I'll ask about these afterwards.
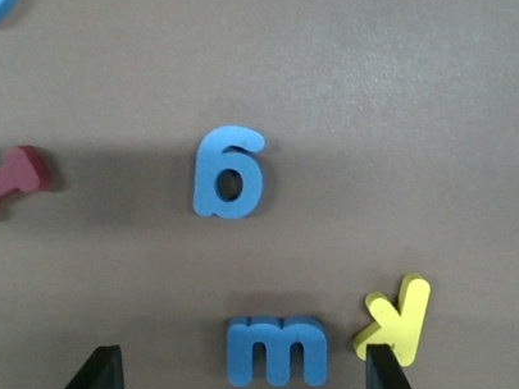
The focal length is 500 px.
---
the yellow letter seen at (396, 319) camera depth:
7.0 inches
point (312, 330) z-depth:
7.1 inches
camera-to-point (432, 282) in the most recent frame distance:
7.3 inches
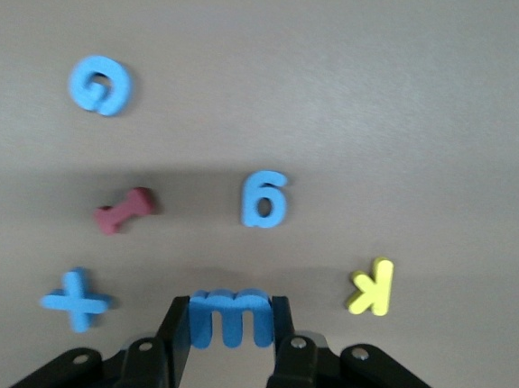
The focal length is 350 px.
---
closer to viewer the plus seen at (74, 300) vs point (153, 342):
Point (153, 342)
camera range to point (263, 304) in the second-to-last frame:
7.3 inches
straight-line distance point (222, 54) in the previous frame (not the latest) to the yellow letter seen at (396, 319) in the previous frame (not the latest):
4.5 inches
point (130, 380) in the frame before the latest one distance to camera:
7.5 inches
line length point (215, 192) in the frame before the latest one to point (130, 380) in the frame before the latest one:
3.2 inches
